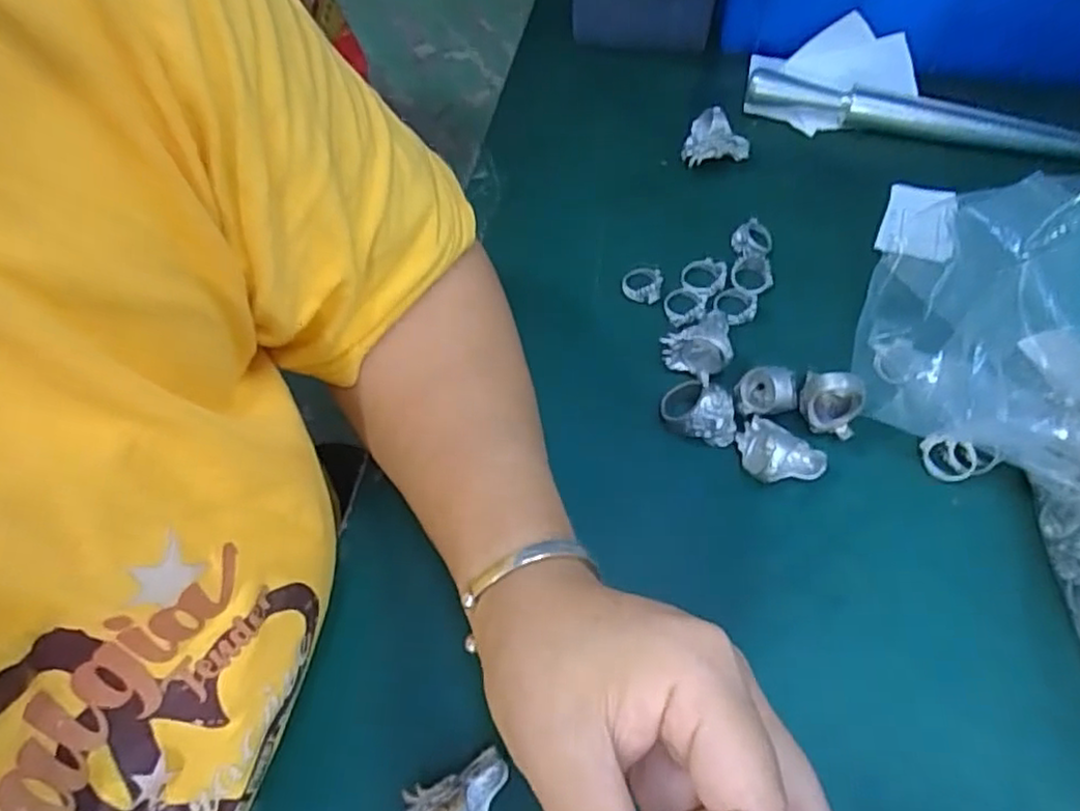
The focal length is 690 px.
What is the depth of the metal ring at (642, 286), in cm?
37.8
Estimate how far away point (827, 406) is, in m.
0.316
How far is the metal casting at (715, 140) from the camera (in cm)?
41.0
